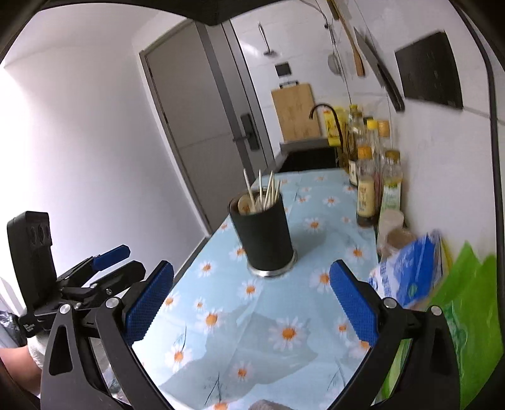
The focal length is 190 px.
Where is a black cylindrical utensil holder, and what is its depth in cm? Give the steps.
Location: (264, 232)
Endpoints: (239, 237), (287, 226)
Apparent size = √((287 − 239)² + (237 − 226)²) = 49 px
Actual size ≈ 9.7 cm
Depth = focal length × actual size ÷ apparent size = 190 × 9.7 ÷ 49 = 37.6 cm
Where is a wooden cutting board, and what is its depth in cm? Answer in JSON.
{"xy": [293, 101], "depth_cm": 107.3}
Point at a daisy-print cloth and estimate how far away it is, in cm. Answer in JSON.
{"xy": [230, 339], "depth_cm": 29.1}
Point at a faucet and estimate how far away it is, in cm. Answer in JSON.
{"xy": [323, 104], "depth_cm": 88.6}
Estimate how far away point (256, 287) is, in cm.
38.8
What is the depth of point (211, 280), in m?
0.438
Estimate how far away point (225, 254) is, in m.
0.512
